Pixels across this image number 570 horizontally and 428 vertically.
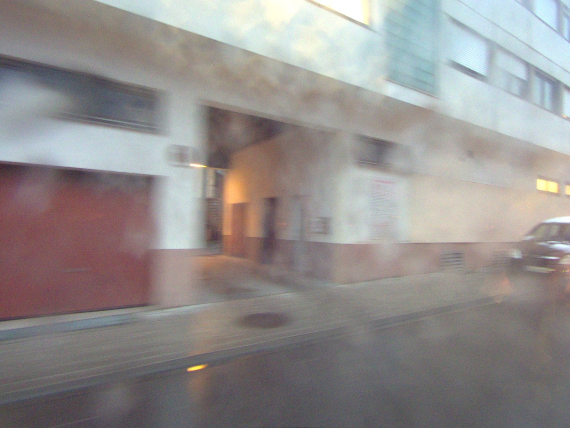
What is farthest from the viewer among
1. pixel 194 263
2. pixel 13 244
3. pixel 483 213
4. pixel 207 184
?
pixel 207 184

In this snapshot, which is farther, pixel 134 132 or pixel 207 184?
pixel 207 184

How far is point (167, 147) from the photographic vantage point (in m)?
6.03

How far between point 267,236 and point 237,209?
2.20m

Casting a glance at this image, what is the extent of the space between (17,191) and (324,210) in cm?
587

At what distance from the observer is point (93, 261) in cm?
571

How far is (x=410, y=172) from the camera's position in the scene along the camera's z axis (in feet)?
30.8

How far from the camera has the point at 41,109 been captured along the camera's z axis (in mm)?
5127

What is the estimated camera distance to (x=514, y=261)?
836cm

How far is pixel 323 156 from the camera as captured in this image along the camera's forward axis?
28.5 feet

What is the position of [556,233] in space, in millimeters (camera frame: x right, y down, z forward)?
(6260, 419, 7764)

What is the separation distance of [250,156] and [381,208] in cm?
533

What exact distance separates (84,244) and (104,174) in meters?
1.09

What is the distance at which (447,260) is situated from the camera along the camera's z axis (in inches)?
405

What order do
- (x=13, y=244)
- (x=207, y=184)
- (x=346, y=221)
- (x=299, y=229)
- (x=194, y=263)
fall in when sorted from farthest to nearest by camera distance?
1. (x=207, y=184)
2. (x=299, y=229)
3. (x=346, y=221)
4. (x=194, y=263)
5. (x=13, y=244)

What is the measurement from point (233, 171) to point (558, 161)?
1374 centimetres

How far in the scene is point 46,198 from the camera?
17.7ft

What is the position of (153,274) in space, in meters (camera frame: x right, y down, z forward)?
(-2.23, 0.98, 6.05)

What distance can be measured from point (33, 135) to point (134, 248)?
210cm

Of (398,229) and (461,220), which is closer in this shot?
(398,229)

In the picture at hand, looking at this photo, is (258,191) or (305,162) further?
(258,191)

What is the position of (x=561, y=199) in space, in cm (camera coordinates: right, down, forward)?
(1190, -61, 1452)

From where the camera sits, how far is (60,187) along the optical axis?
5.44 meters
